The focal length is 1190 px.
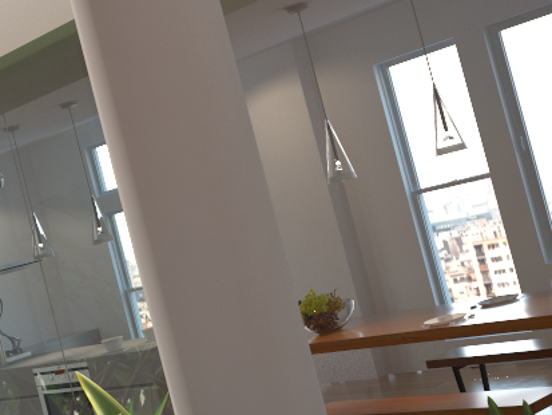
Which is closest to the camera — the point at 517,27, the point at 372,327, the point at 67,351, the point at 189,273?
the point at 189,273

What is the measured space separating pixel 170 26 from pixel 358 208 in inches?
272

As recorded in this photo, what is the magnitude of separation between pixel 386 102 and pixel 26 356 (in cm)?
496

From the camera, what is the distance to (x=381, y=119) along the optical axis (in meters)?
9.08

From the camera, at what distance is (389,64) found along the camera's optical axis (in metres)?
9.06

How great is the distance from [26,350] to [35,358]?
0.06 meters

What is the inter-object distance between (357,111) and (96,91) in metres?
6.71

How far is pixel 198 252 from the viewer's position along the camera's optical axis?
251cm

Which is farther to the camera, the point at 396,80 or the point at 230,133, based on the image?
the point at 396,80

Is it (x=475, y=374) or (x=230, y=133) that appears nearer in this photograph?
(x=230, y=133)

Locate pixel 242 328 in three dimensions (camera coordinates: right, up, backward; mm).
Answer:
(-71, -255, -2513)

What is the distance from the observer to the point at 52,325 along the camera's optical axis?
452 cm

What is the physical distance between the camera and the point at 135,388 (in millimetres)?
4237

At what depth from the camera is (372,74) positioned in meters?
9.06

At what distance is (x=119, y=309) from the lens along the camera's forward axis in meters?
4.22

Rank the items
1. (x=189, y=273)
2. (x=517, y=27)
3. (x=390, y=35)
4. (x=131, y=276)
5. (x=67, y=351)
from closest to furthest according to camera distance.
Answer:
(x=189, y=273), (x=131, y=276), (x=67, y=351), (x=517, y=27), (x=390, y=35)

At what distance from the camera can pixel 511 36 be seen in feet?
27.3

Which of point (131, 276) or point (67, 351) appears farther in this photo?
point (67, 351)

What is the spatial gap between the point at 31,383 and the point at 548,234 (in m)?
4.69

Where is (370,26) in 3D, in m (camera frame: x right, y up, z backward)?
(0.70, 1.36, -8.99)

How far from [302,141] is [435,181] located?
1.12 metres

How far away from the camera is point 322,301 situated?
6.91 meters

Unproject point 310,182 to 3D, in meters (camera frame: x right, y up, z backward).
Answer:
(0.27, 0.20, -9.49)
